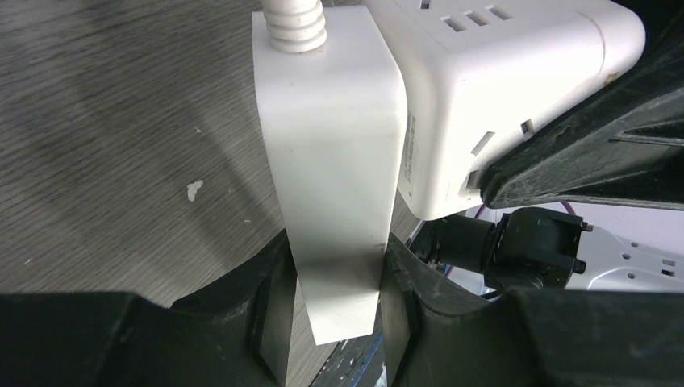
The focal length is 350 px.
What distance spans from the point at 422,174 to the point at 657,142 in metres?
0.066

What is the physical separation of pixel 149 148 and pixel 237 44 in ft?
0.213

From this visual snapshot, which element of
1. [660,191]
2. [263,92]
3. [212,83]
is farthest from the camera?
[212,83]

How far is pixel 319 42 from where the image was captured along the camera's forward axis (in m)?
0.076

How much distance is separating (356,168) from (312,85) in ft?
0.072

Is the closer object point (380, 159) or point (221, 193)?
point (380, 159)

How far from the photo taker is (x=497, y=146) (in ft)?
0.300

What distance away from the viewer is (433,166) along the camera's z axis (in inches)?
3.63

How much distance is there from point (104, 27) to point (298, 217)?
3.92 inches

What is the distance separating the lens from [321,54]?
0.075m

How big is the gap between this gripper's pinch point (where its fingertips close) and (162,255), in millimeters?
77

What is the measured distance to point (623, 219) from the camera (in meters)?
0.583

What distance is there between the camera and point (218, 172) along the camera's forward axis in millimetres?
169

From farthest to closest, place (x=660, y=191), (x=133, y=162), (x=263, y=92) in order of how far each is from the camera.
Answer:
(x=133, y=162)
(x=660, y=191)
(x=263, y=92)

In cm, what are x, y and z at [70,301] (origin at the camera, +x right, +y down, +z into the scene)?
(-2.7, 1.0, 3.4)

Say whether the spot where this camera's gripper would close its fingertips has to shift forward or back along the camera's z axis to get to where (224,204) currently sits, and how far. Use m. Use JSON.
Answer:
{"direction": "forward", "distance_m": 0.026}

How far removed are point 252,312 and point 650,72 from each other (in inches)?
4.21

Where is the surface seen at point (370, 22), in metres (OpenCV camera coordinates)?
(0.007, -0.042, 0.083)

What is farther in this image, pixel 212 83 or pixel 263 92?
pixel 212 83

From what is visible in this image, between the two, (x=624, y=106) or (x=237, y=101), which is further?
(x=237, y=101)

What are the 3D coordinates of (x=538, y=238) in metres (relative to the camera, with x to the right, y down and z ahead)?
(0.195, 0.042, 0.343)

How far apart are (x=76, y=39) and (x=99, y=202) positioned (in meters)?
0.056

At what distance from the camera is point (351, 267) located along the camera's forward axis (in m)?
0.119

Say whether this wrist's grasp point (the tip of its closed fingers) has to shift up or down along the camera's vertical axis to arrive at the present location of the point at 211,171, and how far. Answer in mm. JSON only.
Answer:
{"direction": "up", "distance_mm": 29}

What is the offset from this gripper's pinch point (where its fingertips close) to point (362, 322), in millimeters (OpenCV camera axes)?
(12, 41, 13)

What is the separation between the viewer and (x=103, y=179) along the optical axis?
0.423ft

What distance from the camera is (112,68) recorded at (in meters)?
0.125
